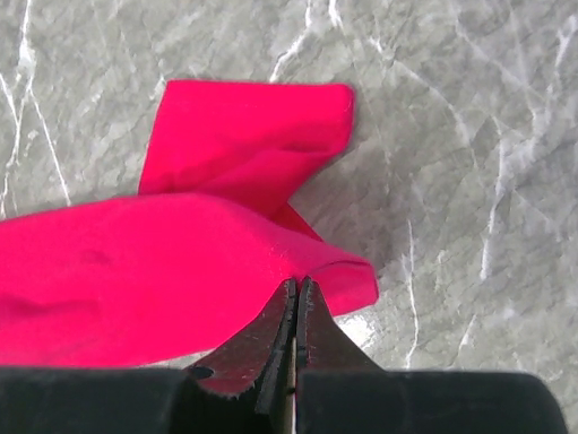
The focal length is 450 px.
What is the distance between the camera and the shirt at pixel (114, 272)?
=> about 12.3 inches
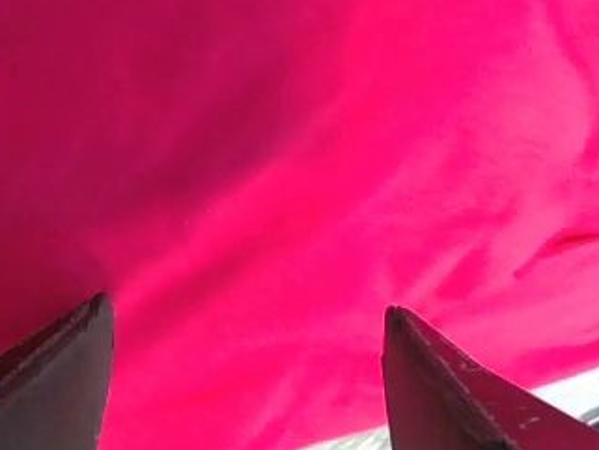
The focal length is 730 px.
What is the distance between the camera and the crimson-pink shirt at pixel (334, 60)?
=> about 5.6 inches
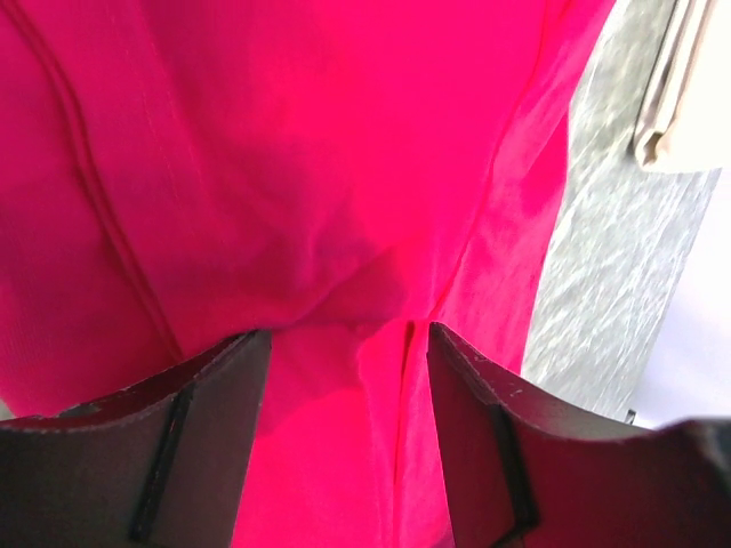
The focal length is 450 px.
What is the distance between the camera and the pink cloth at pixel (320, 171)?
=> about 5.3 inches
